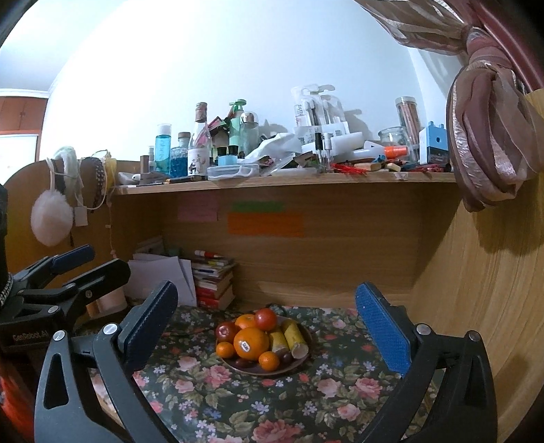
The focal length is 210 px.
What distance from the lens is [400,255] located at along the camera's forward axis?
18.56 inches

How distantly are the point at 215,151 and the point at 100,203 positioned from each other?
309 mm

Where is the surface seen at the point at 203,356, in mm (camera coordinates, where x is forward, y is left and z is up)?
(352, 137, -270)

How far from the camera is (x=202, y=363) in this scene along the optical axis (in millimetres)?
326

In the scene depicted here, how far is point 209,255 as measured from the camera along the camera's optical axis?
59.5 centimetres

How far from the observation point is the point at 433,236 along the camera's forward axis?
0.368 metres

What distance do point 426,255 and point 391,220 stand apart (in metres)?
0.125

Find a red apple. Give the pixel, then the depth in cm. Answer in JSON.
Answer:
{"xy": [226, 332], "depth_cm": 37.2}

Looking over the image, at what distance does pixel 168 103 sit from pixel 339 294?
81.6cm

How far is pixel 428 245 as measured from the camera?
1.265ft

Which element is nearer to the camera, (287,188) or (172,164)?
(172,164)

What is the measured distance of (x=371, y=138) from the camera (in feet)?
1.536

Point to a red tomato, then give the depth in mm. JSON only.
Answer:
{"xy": [265, 320], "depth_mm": 379}

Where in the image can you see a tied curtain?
(489, 141)

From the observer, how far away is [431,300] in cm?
33.6

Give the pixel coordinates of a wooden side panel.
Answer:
[479, 307]

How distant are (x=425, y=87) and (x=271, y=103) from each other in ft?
1.425

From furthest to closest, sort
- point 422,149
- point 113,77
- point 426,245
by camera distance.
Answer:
point 113,77 → point 426,245 → point 422,149

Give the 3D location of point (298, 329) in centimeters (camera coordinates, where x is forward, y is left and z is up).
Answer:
(39.4, -5.6, -21.8)

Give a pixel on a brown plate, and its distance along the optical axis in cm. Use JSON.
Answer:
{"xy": [262, 373], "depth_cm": 29.5}

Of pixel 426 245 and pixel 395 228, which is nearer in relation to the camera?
pixel 426 245

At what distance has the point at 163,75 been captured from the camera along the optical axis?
58.9 cm
